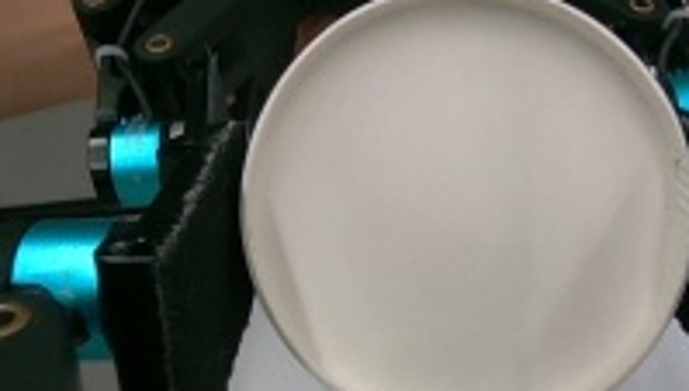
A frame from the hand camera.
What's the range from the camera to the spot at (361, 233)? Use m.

0.095 metres or so.

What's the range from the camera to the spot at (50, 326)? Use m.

0.071 metres or so.

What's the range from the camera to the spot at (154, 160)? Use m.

0.133 metres or so.

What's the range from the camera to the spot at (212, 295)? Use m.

0.088 metres or so.

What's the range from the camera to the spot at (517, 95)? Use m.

0.094 metres or so.

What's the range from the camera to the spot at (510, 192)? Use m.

0.094 metres or so.

